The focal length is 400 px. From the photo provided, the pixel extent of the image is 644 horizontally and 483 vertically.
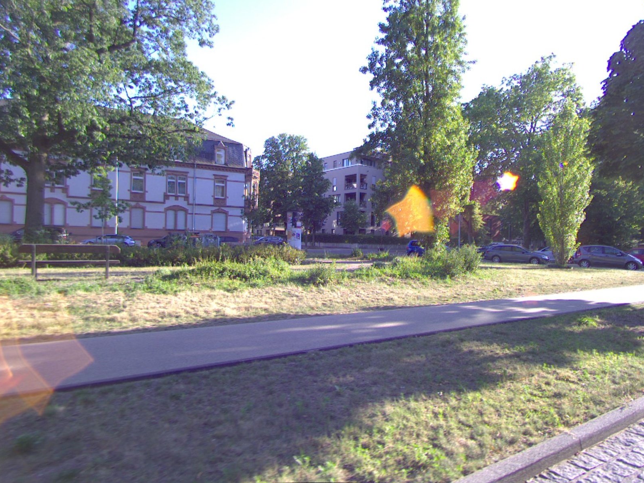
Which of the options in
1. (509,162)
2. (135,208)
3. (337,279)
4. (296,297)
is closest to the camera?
(296,297)

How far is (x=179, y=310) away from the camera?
272 inches

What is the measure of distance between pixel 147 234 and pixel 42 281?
37.4 metres

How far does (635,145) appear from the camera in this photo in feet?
22.1

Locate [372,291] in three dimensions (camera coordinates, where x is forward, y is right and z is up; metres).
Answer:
(9.69, 1.25, -1.17)

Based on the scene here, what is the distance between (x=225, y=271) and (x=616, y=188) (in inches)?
1636

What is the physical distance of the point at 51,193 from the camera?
3941cm

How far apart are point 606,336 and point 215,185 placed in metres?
45.2

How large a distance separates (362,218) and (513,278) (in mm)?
47217

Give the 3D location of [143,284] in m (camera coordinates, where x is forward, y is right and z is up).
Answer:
(8.14, -3.66, -0.85)

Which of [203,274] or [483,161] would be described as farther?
[483,161]

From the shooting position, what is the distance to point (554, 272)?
16.2 meters

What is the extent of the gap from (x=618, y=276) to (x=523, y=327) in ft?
44.6

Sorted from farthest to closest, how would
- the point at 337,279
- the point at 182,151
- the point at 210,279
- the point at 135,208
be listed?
1. the point at 135,208
2. the point at 182,151
3. the point at 337,279
4. the point at 210,279

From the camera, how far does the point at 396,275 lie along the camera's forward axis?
39.0 ft

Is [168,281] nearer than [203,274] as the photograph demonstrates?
Yes

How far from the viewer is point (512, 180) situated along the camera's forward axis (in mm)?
36739

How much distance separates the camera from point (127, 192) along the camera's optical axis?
42474 mm

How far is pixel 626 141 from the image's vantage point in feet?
23.5

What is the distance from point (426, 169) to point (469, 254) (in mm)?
7548

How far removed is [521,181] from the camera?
36.3m

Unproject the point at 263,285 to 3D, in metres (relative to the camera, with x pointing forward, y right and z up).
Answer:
(9.02, -1.34, -0.96)

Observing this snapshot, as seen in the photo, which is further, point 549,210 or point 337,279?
point 549,210
